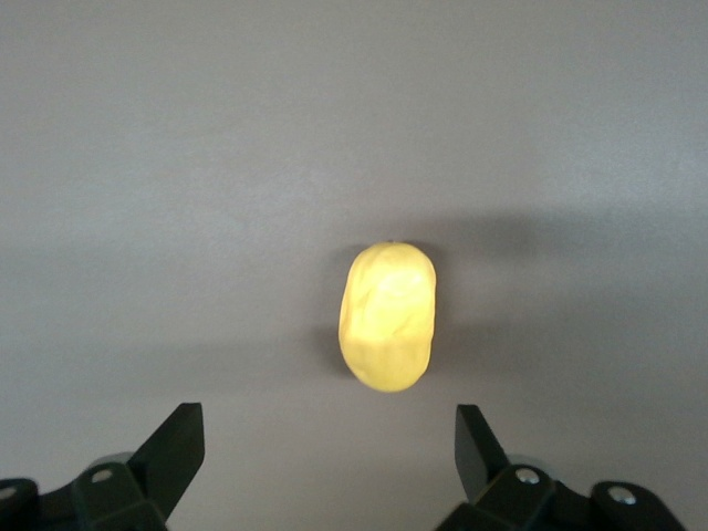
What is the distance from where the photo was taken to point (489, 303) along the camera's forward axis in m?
0.289

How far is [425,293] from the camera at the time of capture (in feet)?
0.749

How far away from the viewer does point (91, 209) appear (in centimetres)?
30.2

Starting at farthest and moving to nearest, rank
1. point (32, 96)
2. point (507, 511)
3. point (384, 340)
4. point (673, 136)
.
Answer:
point (32, 96) → point (673, 136) → point (384, 340) → point (507, 511)

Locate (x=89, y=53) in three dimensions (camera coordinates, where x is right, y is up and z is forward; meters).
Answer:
(-0.184, 0.149, 0.292)

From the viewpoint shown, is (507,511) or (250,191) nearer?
(507,511)

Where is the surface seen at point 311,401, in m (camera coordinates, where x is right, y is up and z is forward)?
(-0.033, -0.093, 0.304)

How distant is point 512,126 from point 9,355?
39.6 centimetres

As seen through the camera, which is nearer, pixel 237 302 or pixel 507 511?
pixel 507 511

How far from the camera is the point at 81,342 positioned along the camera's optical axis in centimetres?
31.3

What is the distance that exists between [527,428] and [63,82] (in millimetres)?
401

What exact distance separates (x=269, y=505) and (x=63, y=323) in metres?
0.202

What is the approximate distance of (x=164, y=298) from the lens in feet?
0.999

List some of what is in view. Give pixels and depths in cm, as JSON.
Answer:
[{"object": "potato", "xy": [387, 316], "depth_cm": 22.5}]

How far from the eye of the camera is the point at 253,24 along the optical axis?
0.926 feet

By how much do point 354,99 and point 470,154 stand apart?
85 mm

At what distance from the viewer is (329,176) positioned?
0.945 feet

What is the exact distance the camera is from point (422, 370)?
0.241 meters
